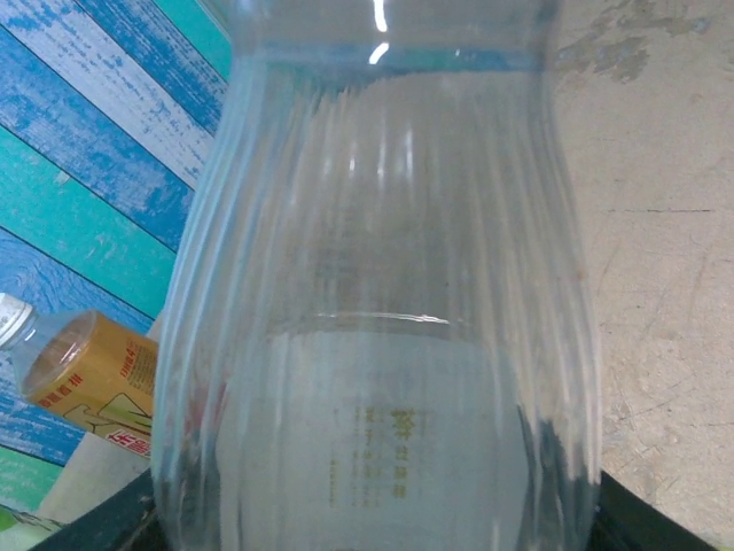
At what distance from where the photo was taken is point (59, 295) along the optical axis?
0.51 metres

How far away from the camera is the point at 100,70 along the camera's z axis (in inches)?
22.64

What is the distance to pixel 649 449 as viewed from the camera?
19.2cm

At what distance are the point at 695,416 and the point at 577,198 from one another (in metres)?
0.15

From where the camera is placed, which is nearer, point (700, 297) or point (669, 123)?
point (700, 297)

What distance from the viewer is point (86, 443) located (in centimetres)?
48.3

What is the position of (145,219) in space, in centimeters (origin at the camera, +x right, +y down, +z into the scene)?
(-30.1, -7.6, 59.9)

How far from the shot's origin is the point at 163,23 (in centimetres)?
64.7

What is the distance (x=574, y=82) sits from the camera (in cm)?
37.3

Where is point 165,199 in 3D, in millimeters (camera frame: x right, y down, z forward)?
(-285, -108, 624)

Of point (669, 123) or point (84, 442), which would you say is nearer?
point (669, 123)

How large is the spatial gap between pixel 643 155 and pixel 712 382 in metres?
0.16

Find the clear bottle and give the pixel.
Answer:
(379, 344)

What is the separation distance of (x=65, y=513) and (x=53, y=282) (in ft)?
0.81

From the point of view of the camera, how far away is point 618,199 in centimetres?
27.9

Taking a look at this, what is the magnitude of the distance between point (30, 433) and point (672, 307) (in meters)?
0.60

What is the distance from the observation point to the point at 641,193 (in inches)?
10.67

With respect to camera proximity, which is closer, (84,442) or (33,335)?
(33,335)
